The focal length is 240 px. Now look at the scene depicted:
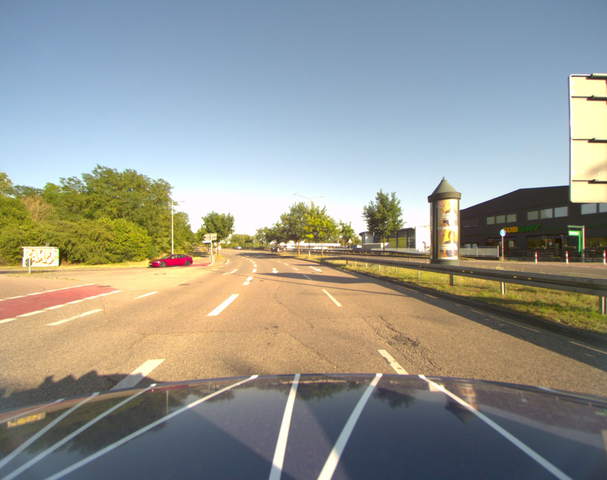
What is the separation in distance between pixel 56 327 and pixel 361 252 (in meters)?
40.2

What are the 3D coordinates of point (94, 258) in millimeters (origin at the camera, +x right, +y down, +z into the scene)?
(-23869, 2170, 26870)

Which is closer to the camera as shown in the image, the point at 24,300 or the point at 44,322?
the point at 44,322

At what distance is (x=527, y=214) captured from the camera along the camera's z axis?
1155 inches

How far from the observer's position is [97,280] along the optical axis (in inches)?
563

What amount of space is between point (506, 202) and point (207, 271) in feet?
119

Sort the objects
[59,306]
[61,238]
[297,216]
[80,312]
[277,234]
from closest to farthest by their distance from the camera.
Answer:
[80,312], [59,306], [61,238], [297,216], [277,234]

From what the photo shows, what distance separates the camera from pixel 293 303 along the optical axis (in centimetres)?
768

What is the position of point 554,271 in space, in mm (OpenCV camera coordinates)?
(14072, 1804, 13821)

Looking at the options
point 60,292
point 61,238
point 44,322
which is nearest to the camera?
point 44,322

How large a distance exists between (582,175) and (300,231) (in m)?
36.6

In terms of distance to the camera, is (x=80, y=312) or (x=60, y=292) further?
(x=60, y=292)

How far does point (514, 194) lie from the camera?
3071cm

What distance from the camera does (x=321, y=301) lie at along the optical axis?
7820 mm

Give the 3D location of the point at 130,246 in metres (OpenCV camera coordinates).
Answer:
(-22.57, 0.92, 30.87)

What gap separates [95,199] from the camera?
37686 millimetres

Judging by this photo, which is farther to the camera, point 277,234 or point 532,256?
point 277,234

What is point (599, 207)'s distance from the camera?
5893mm

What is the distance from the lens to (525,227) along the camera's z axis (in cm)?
2929

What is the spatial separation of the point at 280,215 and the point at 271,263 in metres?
17.6

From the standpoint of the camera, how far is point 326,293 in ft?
30.3

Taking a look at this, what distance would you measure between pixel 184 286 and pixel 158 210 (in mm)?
28099

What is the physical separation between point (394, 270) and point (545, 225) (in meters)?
26.3
